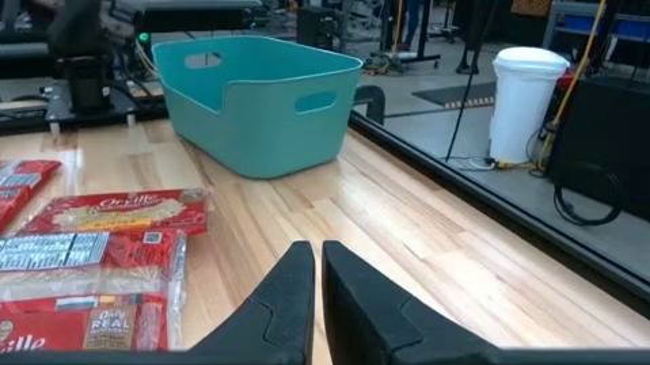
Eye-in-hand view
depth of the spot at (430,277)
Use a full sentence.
The estimated depth of the spot at (430,277) from the camera is 37.5 cm.
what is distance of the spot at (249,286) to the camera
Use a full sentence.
The spot at (249,286) is at a depth of 34.5 cm.
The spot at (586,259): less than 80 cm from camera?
yes
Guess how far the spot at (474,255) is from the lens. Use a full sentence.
From the lens, the spot at (474,255) is about 40.6 cm away.
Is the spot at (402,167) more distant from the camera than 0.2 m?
yes
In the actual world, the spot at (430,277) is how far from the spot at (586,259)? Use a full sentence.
The 3D distance between the spot at (430,277) and the spot at (586,259) comes to 13.7 cm.
